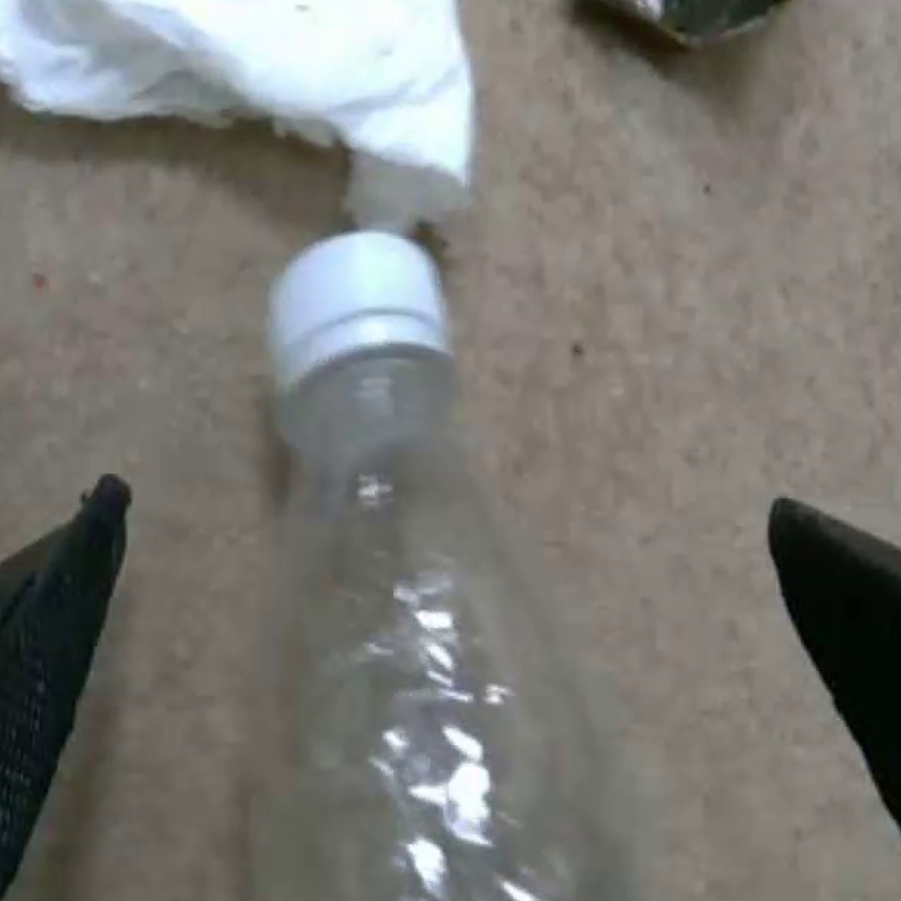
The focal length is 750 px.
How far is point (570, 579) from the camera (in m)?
0.186
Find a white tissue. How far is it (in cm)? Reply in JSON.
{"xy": [360, 62], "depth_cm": 15.9}
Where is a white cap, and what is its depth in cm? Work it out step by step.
Position in the image: (360, 290)
Opposite edges: (269, 324), (440, 282)
Span in pixels = √((440 - 269)² + (324 - 282)²) = 176 px
Real span ≈ 3.6 cm
Distance = focal length · real span / span in pixels = 750 · 3.6 / 176 = 15.3 cm
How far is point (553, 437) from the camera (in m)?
0.192
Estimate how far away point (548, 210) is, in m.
0.205
